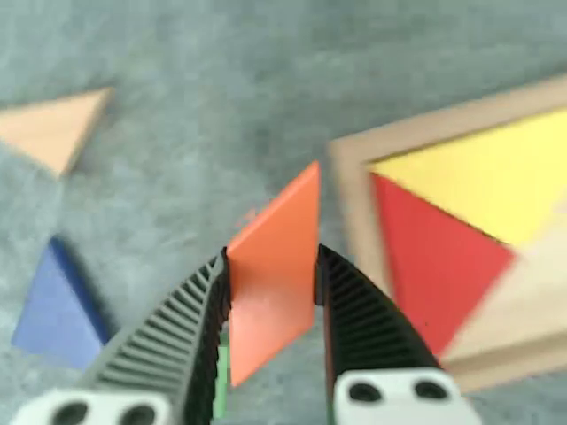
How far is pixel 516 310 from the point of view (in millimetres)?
160

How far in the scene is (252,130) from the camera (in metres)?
0.14

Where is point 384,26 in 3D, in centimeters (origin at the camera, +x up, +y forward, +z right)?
(5.8, 12.9, 3.5)

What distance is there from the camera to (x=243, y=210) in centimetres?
15.0

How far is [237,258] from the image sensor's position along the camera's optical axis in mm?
116

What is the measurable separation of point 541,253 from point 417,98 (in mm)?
77

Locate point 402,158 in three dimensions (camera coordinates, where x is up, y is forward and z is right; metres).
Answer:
(0.017, 0.135, 0.043)

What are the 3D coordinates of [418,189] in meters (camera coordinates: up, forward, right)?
(0.007, 0.138, 0.049)

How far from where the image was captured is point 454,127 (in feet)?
0.43

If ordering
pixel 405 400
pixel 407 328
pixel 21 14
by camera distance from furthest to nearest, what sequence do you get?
pixel 21 14, pixel 407 328, pixel 405 400

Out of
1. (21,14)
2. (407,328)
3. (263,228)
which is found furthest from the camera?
(21,14)

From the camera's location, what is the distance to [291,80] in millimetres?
136

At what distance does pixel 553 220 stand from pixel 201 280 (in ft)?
0.42

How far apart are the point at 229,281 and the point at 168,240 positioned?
0.152 feet

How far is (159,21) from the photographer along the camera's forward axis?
0.435 ft

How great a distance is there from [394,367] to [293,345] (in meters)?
0.09

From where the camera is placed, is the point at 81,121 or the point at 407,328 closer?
the point at 407,328

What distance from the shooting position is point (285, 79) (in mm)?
136

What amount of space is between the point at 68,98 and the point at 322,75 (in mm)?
88

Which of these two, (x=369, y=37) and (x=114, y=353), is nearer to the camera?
(x=114, y=353)

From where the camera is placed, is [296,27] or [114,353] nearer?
[114,353]

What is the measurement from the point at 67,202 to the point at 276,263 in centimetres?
8.5

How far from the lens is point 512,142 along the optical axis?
13.4 centimetres
